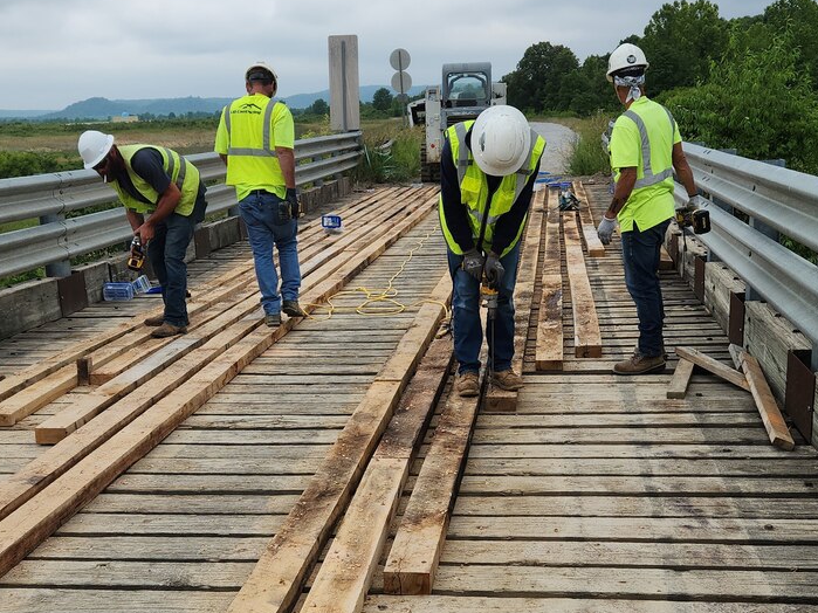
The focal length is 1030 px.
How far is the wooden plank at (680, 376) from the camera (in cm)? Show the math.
Endpoints: (685, 359), (671, 399)
Actual size ≈ 23.8 cm
Size in the image = √((685 − 671)² + (399 − 359)²) = 42 px
Distance from the camera = focal length × actual size / size in the image = 1030 × 23.8 / 42 = 583.7 cm
